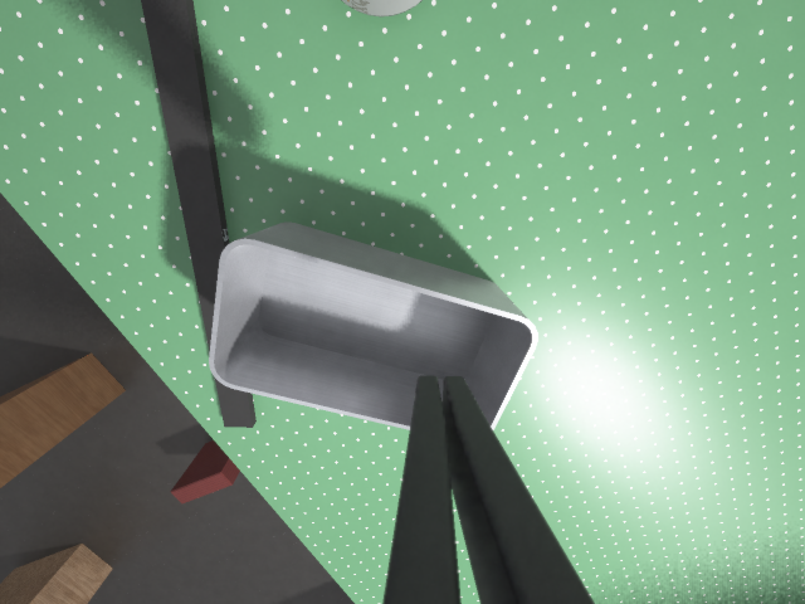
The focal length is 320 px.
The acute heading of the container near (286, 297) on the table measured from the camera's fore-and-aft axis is 71 degrees.
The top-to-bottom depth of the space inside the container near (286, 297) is 1.7in.
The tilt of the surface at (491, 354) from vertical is 0 degrees.
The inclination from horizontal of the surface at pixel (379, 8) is 90 degrees.
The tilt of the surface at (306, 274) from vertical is 90 degrees.
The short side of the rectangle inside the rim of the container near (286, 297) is 2.4in.
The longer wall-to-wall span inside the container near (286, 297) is 4.7in.
